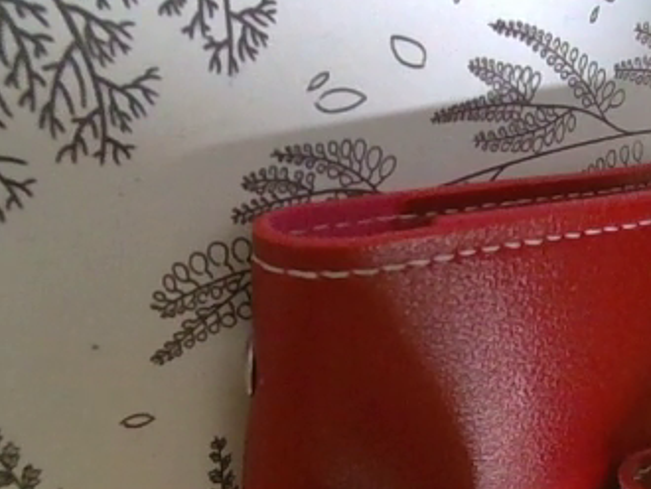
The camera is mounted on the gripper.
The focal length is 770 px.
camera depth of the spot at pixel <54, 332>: 7 centimetres
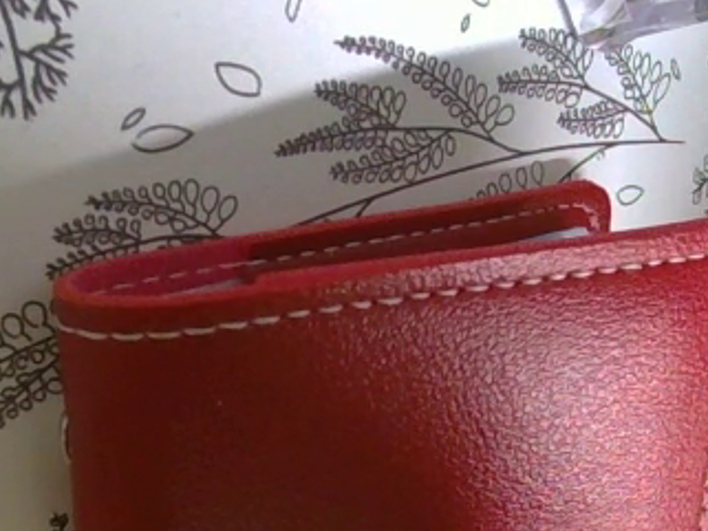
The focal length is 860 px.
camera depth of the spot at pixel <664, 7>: 11 centimetres
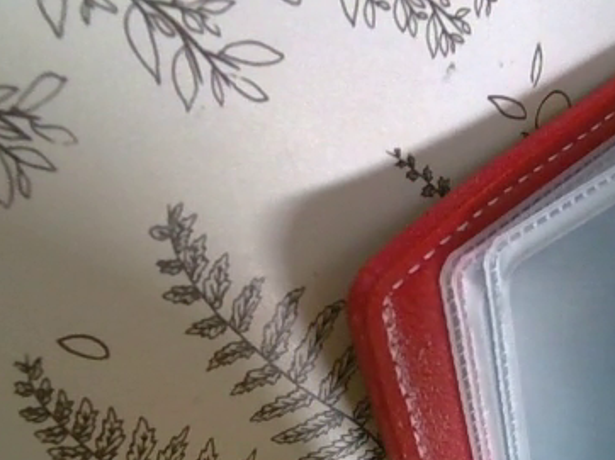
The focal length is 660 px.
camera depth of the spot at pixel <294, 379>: 8 centimetres
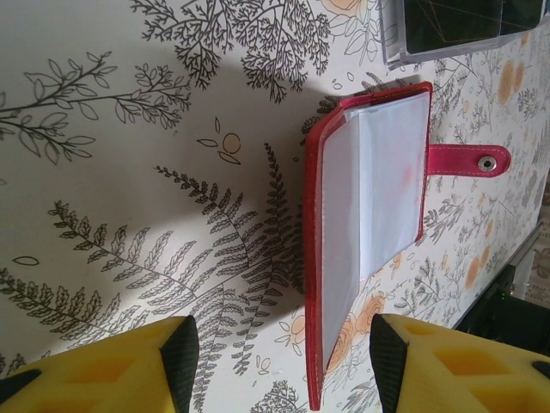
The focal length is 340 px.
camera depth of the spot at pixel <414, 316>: 28 centimetres
